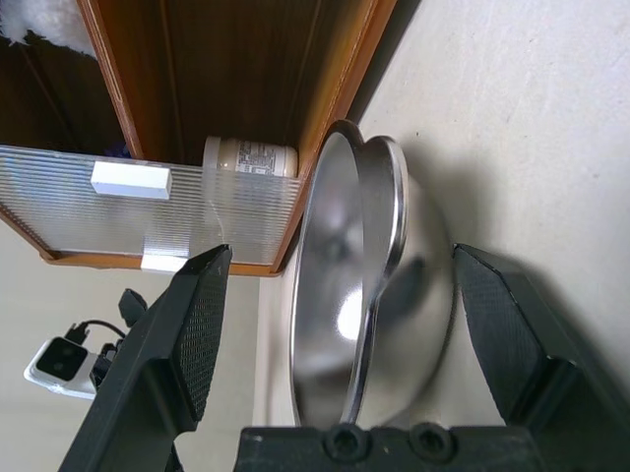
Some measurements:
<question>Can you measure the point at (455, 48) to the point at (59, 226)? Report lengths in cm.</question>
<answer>about 42.8 cm</answer>
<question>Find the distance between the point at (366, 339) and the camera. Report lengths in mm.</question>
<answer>about 95 mm</answer>
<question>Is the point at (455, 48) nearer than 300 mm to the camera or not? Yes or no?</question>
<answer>yes</answer>
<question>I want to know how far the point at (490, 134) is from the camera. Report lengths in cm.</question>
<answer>about 12.2 cm</answer>
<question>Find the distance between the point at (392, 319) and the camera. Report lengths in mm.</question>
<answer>about 101 mm</answer>
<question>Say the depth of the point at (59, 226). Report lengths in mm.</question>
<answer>about 416 mm</answer>
